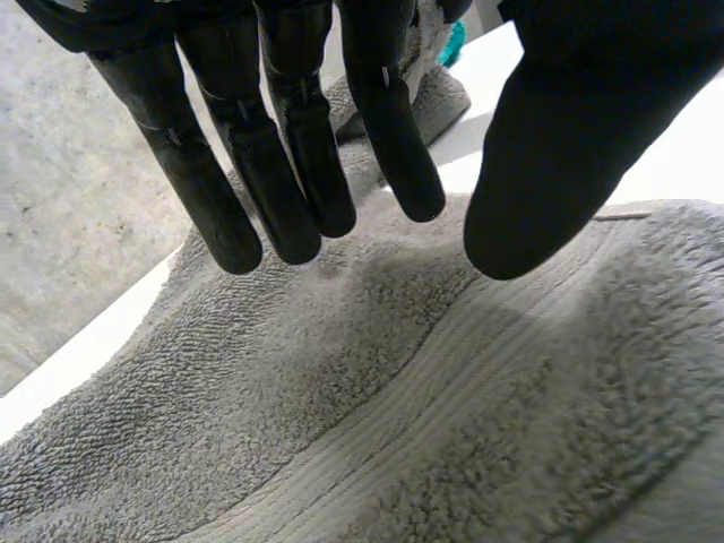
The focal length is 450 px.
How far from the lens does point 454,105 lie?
35.3 cm

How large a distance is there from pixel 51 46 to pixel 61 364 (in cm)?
45.9

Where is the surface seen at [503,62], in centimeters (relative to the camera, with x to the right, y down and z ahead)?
(13.9, -21.0, 43.5)

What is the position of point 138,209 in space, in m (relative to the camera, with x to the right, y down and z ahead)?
(-0.353, -0.103, 0.694)

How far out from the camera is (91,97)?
66.0cm

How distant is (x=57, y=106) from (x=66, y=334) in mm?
325

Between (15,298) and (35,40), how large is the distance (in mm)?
363

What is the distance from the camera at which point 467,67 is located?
0.514 m

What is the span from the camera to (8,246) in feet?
1.902

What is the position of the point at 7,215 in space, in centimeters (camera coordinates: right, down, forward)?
(-47.0, -7.9, 58.1)

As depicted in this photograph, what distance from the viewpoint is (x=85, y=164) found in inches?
25.50

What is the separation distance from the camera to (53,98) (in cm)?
62.7

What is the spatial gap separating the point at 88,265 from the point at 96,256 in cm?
1.7

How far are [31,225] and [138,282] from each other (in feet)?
0.505

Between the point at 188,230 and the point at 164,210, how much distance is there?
1.89 inches

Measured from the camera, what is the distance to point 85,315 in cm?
63.2

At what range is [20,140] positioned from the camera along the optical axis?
59.7 centimetres

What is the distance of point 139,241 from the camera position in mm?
691
